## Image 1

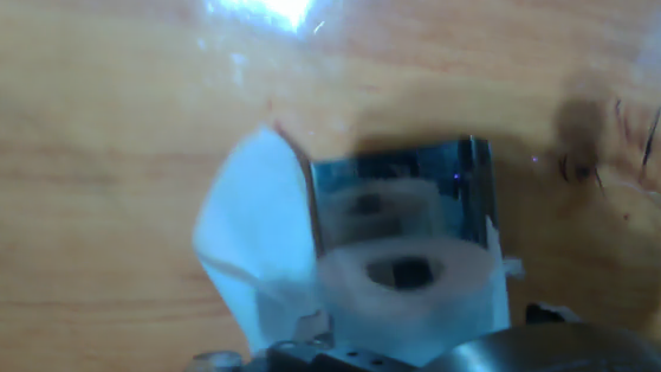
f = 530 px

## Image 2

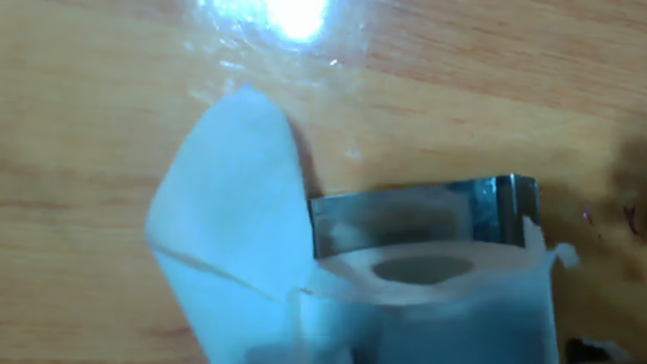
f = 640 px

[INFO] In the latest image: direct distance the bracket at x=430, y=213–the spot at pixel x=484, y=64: 71 mm
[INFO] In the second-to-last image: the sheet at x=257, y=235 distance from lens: 244 mm
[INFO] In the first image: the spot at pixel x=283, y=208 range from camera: 244 mm
